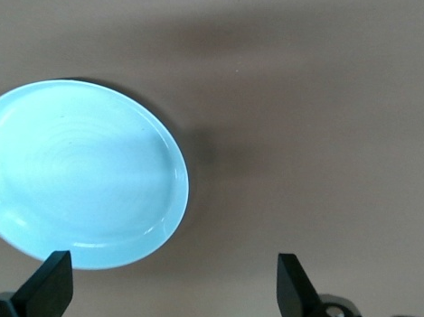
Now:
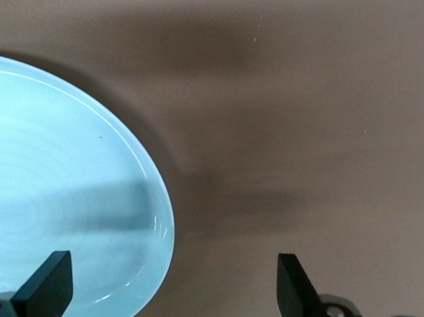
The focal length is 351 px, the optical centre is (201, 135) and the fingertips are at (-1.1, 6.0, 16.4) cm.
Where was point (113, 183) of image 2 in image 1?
[149, 154]
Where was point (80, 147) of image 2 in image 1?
[129, 134]
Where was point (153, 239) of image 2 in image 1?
[175, 188]
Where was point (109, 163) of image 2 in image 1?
[147, 144]
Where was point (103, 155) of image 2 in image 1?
[143, 139]
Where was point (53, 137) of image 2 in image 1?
[114, 129]
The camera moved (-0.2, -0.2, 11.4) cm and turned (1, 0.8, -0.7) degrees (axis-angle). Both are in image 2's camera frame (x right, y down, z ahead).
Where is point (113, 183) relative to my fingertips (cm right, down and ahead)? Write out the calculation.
Same point in image 1: (149, 154)
Lens distortion: small
Without the rotation = (149, 154) rotated by (-1, -0.8, 0.7) degrees = (144, 160)
Disparity in x = 144 - 113 = 31 px
Pixels from centre = 144 - 201 = -57 px
Depth = (focal length × move right - pixels from centre × move ahead) / disparity = (351 × (-0.2) - (-57) × 11.4) / 31 = (-70.2 - (-649.8)) / 31 = 579.6 / 31 = 18.7 cm
Right of the camera = (x - centre x) × depth / focal length = (113 - 201) × 18.7 / 351 = -4.7 cm
Down from the camera = (y - centre y) × depth / focal length = (183 - 135) × 18.7 / 351 = 2.6 cm
Offset = (right, down, depth) - fingertips = (-4.7, 2.6, 18.7) - (-1.1, 6.0, 16.4) = (-3.6, -3.4, 2.3) cm
Is that point where the fingertips would close? no
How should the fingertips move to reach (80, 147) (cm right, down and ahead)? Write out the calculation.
Same point in image 1: (129, 134)
Lens distortion: small
Without the rotation = (129, 134) rotated by (-1, -0.8, 0.7) degrees = (124, 139)
Disparity in x = 124 - 80 = 44 px
Pixels from centre = 124 - 201 = -77 px
Depth = (focal length × move right - pixels from centre × move ahead) / disparity = (351 × (-0.2) - (-77) × 11.4) / 44 = (-70.2 - (-877.8)) / 44 = 807.6 / 44 = 18.4 cm
Right of the camera = (x - centre x) × depth / focal length = (80 - 201) × 18.4 / 351 = -6.3 cm
Down from the camera = (y - centre y) × depth / focal length = (147 - 135) × 18.4 / 351 = 0.6 cm
Offset = (right, down, depth) - fingertips = (-6.3, 0.6, 18.4) - (-1.1, 6.0, 16.4) = (-5.2, -5.4, 2.0) cm
Is that point where the fingertips would close? no
